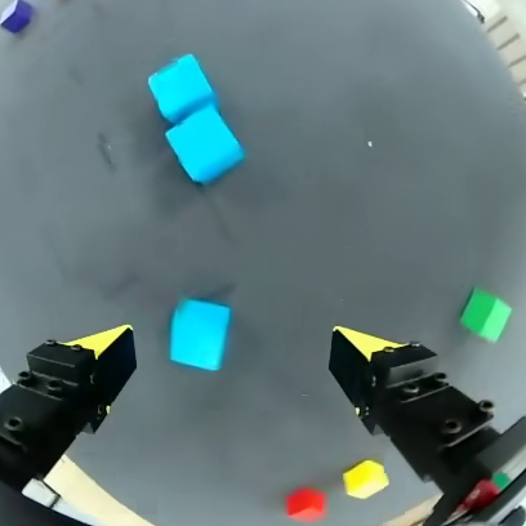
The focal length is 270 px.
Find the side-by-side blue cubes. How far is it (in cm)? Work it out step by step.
Position in the image: (205, 147)
Edges: (180, 163), (229, 129)
Size in the image = √((229 - 180)² + (163 - 129)²) = 60 px
True size ≈ 3.1 cm
Distance from the camera = focal length × true size / size in the image = 270 × 3.1 / 60 = 13.9 cm
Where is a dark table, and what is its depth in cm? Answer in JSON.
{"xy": [386, 108], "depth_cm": 14.8}
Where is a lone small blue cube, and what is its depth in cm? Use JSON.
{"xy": [200, 333], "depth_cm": 14.9}
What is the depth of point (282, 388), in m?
0.175
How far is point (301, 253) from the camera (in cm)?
16.5
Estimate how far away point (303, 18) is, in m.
0.149
